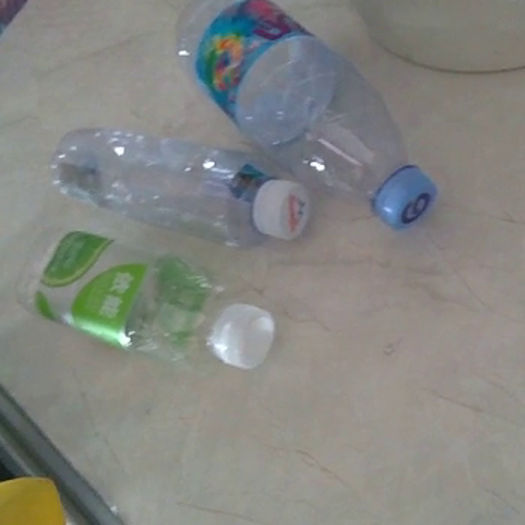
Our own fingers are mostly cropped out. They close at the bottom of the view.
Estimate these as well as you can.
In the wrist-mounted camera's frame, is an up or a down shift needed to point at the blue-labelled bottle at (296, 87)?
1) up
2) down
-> 1
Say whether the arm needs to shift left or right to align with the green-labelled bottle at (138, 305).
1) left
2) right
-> 1
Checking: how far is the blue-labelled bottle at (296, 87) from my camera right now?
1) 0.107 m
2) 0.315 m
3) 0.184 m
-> 2
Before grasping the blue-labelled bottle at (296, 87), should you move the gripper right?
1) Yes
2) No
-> 2
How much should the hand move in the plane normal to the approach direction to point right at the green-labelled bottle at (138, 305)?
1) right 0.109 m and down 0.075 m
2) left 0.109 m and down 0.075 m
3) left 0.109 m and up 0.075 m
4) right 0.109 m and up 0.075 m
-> 2
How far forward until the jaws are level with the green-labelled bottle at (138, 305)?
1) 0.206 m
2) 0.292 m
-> 1
